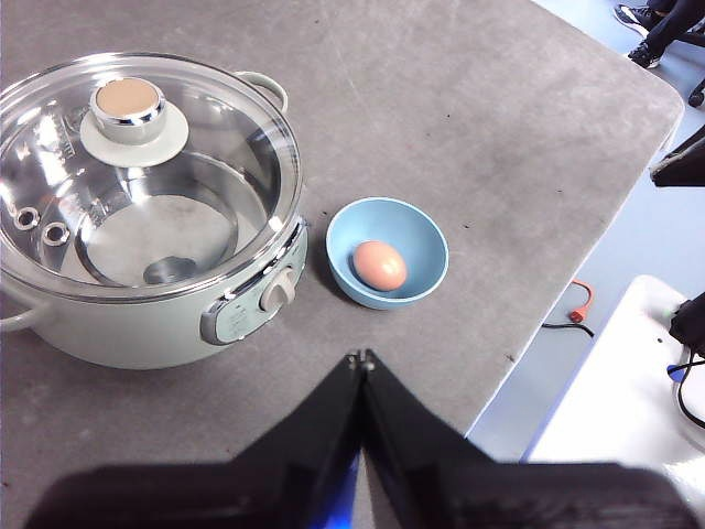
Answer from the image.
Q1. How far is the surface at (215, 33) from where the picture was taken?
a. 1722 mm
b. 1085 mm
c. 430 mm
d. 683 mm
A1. d

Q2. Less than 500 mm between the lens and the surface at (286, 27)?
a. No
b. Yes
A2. a

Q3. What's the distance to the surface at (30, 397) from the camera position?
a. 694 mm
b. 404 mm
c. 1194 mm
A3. b

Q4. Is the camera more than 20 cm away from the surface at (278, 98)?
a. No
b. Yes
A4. b

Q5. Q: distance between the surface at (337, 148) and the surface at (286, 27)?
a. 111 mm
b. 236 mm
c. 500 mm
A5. b

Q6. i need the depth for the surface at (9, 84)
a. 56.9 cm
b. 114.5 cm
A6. a

